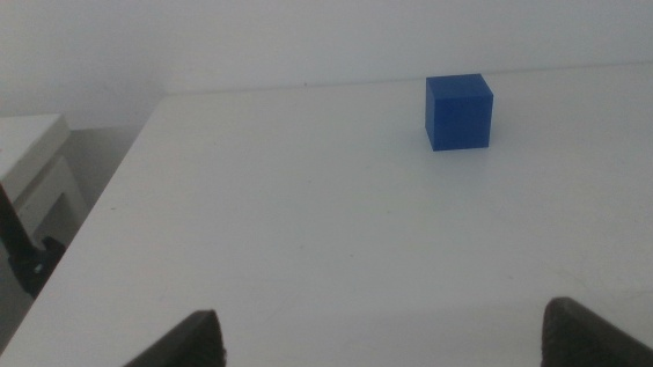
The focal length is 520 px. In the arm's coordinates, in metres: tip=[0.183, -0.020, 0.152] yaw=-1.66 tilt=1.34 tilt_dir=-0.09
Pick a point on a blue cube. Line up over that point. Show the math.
Blue cube: pixel (460, 111)
Going straight down, the gripper lands: below the picture
Offset right in the picture ≈ 0.074 m
Offset up in the picture ≈ 0.330 m
Picture right, in the arm's axes = (cos(yaw), sin(yaw)) = (cos(-1.66), sin(-1.66)) = (-0.089, -0.996)
Picture up, in the arm's axes = (-sin(yaw), cos(yaw)) = (0.996, -0.089)
Move = offset right × picture right + offset up × picture up = 0.074 × (-0.089, -0.996) + 0.330 × (0.996, -0.089) = (0.322, -0.103) m
New position = tip + move = (0.183, -0.020) + (0.322, -0.103) = (0.505, -0.123) m
Distance to move = √(0.322² + (-0.103)²) = 0.338 m
Lined up to begin with (within 0.02 m)? 0.338 ≥ 0.02, so no
